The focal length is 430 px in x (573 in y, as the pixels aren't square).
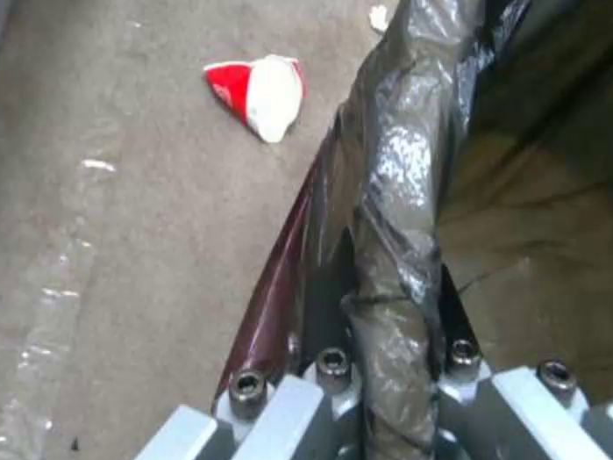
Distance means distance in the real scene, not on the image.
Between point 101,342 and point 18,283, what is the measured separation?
0.314 ft

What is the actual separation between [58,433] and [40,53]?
1.226 feet

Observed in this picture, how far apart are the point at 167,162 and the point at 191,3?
254 mm

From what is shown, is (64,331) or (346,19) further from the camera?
(346,19)

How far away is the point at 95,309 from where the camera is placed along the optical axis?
1.552ft

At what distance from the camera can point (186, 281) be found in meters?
0.53

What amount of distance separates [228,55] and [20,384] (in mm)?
462

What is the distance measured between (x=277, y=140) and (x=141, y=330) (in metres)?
0.31

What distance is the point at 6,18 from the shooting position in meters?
0.57

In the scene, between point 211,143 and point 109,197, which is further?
point 211,143

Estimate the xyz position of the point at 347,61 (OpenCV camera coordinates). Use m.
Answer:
(0.079, -0.240, 0.836)

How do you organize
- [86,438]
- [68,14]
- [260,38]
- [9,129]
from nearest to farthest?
1. [86,438]
2. [9,129]
3. [68,14]
4. [260,38]

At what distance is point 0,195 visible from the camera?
0.48 m

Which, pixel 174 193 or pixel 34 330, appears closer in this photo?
pixel 34 330

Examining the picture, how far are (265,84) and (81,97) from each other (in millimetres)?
247

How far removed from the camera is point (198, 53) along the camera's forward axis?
68.6 centimetres

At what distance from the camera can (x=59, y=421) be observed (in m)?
0.42

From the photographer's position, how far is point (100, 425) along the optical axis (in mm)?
430

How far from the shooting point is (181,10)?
705mm

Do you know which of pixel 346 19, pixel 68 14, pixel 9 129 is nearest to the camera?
pixel 9 129

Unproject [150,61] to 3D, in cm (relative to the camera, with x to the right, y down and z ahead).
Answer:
(-22.8, -18.5, 63.9)

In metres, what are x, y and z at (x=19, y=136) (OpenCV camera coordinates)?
(-0.341, -0.083, 0.516)

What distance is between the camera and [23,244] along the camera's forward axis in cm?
46.9
